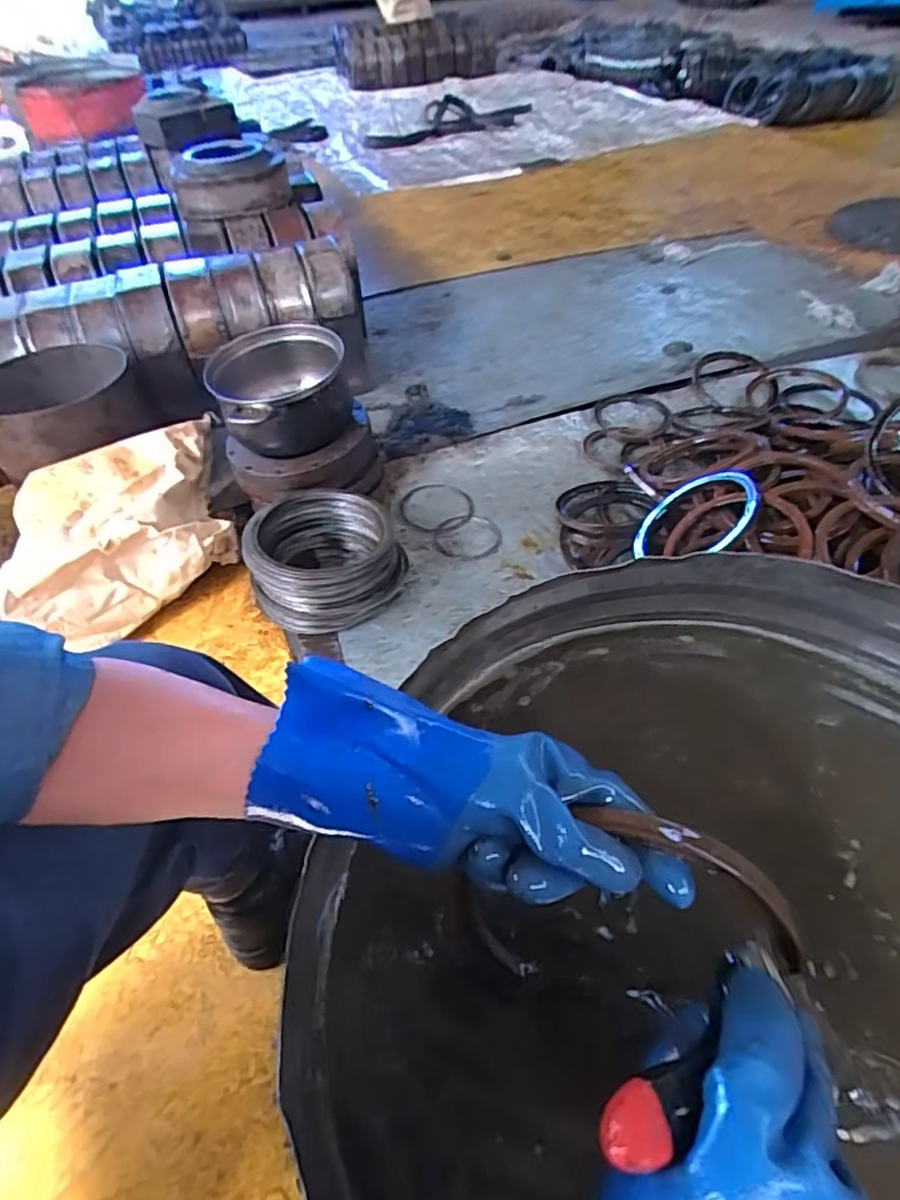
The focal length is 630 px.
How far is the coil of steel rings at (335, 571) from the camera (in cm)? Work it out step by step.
Edges: (243, 562), (407, 562)
Actual size ≈ 25.6 cm
Apparent size = 407 − 243 = 164 px
Distance = focal length × actual size ÷ apparent size = 630 × 25.6 ÷ 164 = 98.3 cm
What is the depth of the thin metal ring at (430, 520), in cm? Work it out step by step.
Edges: (397, 509), (475, 509)
Actual size ≈ 14.4 cm
Apparent size = 475 − 397 = 78 px
Distance = focal length × actual size ÷ apparent size = 630 × 14.4 ÷ 78 = 116.3 cm
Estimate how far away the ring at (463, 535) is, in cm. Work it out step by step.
Edges: (433, 538), (502, 538)
Actual size ≈ 12.2 cm
Apparent size = 502 − 433 = 69 px
Distance = focal length × actual size ÷ apparent size = 630 × 12.2 ÷ 69 = 111.4 cm
